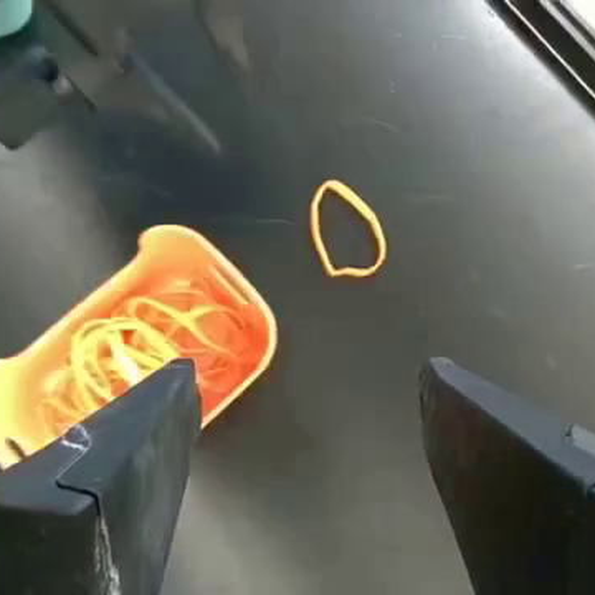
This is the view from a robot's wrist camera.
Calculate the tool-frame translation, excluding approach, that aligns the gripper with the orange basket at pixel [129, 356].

9.4 cm to the left, then 9.0 cm down

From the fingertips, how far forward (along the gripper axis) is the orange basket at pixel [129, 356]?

~19.3 cm

